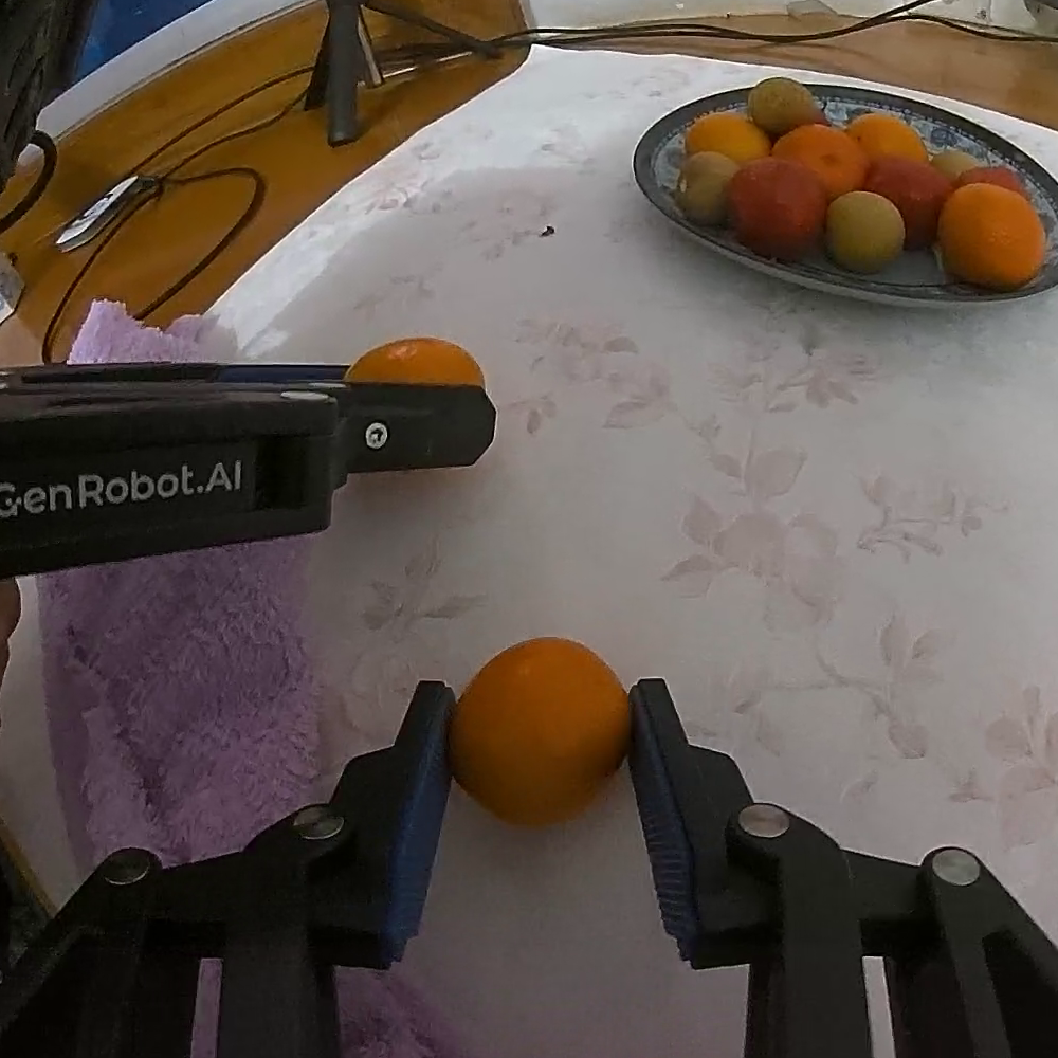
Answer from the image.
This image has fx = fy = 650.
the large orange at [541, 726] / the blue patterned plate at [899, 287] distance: 0.165 m
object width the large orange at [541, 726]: 0.029 m
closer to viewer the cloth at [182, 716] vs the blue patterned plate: the cloth
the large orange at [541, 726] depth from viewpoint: 0.102 m
